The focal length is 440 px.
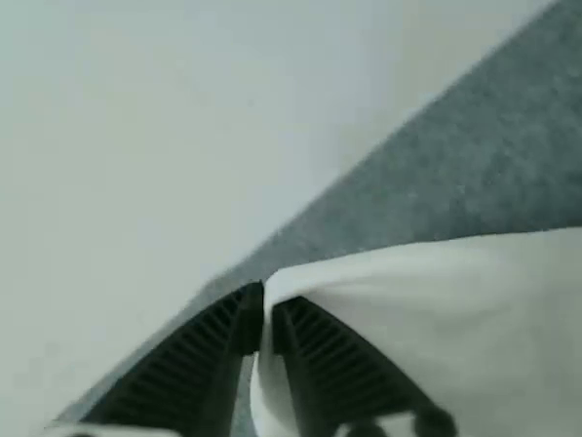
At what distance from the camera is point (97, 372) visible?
40.1 centimetres

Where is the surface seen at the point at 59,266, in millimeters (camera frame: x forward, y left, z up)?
(333, 174, -36)

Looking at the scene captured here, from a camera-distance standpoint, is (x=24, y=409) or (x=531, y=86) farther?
(x=24, y=409)

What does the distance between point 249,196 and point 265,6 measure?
13.1cm

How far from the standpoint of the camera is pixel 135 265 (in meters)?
0.34

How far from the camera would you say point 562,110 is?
26.0 cm

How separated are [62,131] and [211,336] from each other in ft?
0.75

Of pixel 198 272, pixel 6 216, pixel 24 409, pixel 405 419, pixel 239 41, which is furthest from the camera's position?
pixel 24 409

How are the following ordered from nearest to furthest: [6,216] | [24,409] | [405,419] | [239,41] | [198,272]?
[405,419] < [239,41] < [6,216] < [198,272] < [24,409]

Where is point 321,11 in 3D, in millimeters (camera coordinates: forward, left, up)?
(277, -19, 130)

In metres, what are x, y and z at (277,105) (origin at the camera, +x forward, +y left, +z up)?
(0.298, 0.009, 0.076)

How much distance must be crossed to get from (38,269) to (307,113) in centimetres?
23.1

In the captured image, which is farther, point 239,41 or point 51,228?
point 51,228

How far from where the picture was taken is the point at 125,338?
1.270 ft

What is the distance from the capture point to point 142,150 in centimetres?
29.2

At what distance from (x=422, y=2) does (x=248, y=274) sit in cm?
23.6

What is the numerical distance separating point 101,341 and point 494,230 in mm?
325

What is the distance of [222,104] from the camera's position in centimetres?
28.8

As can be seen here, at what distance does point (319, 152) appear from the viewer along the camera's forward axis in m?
0.33

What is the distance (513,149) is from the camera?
0.27 meters

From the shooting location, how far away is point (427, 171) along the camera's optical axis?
0.30 metres

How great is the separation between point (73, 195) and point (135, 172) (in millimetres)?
46
